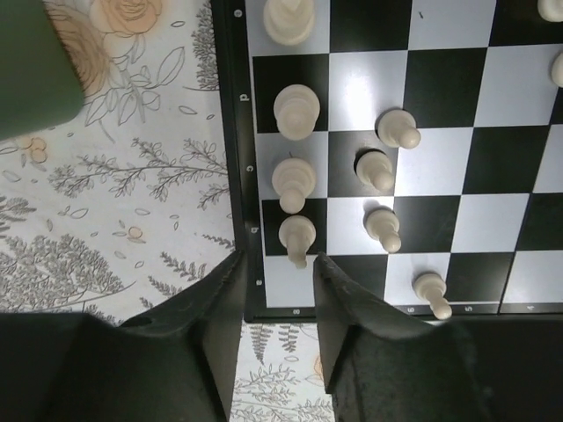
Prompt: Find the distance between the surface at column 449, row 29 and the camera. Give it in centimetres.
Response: Looks like 13cm.

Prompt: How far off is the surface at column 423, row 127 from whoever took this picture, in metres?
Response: 0.15m from the camera.

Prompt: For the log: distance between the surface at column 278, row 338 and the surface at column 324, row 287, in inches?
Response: Looks like 5in.

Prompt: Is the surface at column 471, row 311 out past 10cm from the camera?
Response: yes

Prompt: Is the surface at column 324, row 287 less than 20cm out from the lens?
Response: yes

